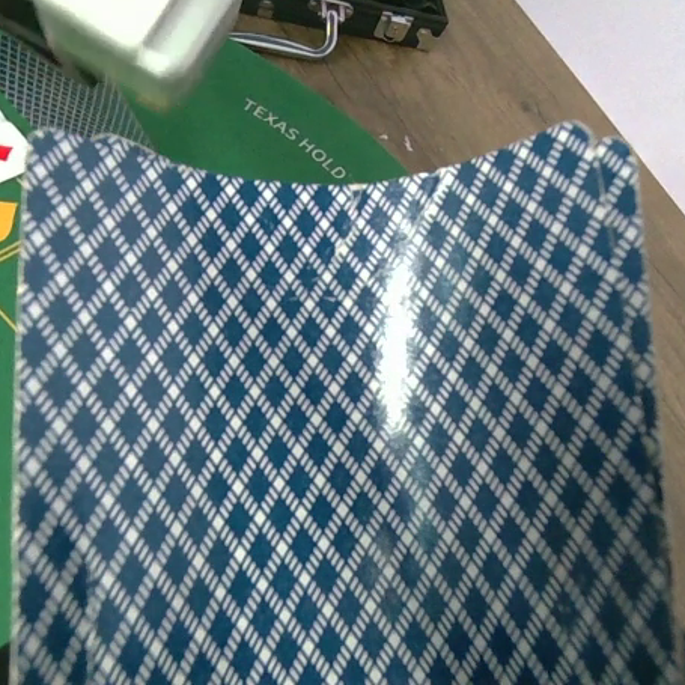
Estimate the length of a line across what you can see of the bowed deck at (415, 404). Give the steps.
Actual size: about 5.7 cm
Edge pixels: (15, 404), (655, 404)
Apparent size = 655 - 15 = 640 px
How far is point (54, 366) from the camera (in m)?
0.052
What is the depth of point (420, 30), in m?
0.485
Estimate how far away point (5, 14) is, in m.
0.161
